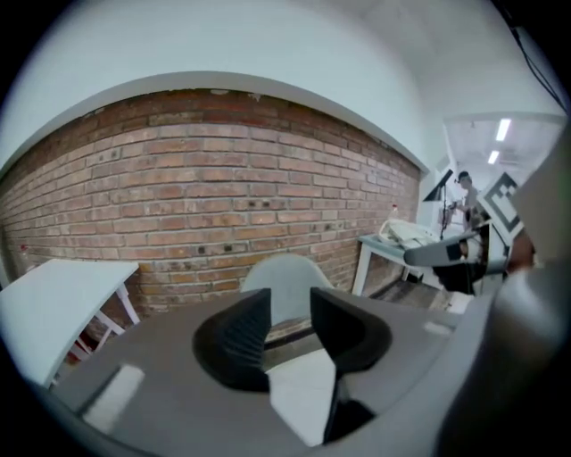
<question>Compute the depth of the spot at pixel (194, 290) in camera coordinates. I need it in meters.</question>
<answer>0.503</answer>
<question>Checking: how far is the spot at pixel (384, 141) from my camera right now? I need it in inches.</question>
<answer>28.2</answer>
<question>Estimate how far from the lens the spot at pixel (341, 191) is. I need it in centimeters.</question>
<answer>71.3</answer>
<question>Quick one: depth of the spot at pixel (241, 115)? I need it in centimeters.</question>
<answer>44.6</answer>
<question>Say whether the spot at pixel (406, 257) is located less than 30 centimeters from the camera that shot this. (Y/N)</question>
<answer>N</answer>
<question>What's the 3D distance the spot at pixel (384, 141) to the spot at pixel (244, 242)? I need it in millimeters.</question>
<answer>1084</answer>
